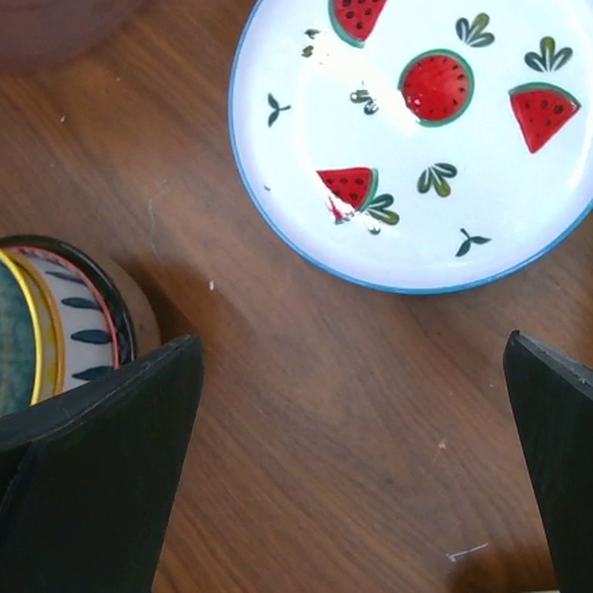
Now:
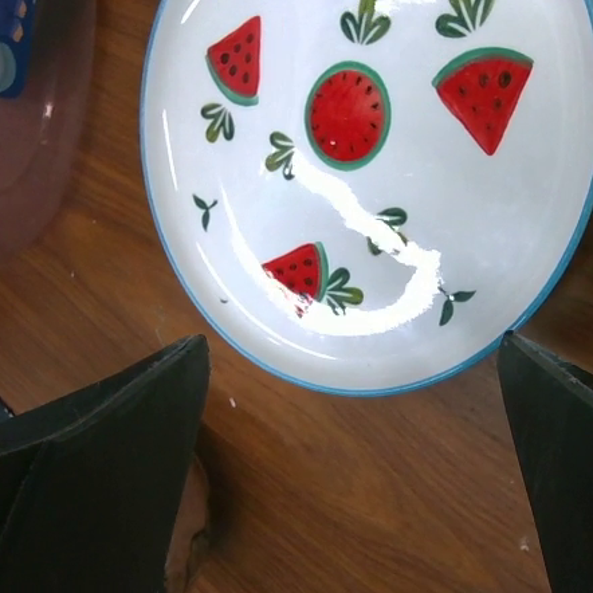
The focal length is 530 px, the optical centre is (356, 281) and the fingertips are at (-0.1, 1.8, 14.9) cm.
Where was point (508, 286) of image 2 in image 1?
[516, 243]
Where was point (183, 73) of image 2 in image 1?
out of view
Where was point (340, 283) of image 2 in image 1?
[382, 205]
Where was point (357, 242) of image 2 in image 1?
[409, 179]
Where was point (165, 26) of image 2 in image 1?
out of view
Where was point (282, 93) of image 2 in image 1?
[387, 49]
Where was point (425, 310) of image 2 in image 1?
[446, 242]
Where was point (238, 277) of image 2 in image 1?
[289, 173]
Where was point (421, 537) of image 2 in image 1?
[357, 429]
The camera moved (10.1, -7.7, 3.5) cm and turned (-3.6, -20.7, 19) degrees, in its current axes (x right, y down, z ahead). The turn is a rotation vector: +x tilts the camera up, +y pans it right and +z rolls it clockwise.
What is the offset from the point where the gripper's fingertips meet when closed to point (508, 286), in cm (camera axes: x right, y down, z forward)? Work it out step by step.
Match in image 1: (516, 243)
Lens distortion: small
With the camera's turn undone = (516, 243) rotated by (3.6, 20.7, -19) degrees = (728, 102)
Shift in x = 728 - 508 = 220 px
Pixels from centre = 728 - 356 = 372 px
Depth = (focal length * move right - pixels from centre * move ahead) / shift = (530 * 10.1 - 372 * 3.5) / 220 = (5353 - 1302) / 220 = 4051 / 220 = 18.4 cm
Right of the camera = (x - centre x) * depth / focal length = (508 - 356) * 18.4 / 530 = 5.3 cm
Down from the camera = (y - centre y) * depth / focal length = (286 - 281) * 18.4 / 530 = 0.2 cm
From the fingertips = (right, down, depth) - fingertips = (5.3, 0.2, 18.4) - (-0.1, 1.8, 14.9) = (5.4, -1.6, 3.5) cm
Would closing now pinch that exact spot? no
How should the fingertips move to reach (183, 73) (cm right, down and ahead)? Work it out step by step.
Match in image 1: out of view, so can't triangulate
Depth by eye ~ 24.7 cm
Right of the camera ~ -8.2 cm
Down from the camera ~ -9.8 cm
From the fingertips = (right, down, depth) - fingertips = (-8.2, -9.8, 24.7) - (-0.1, 1.8, 14.9) = (-8.1, -11.6, 9.8) cm
Would closing now pinch that exact spot? no
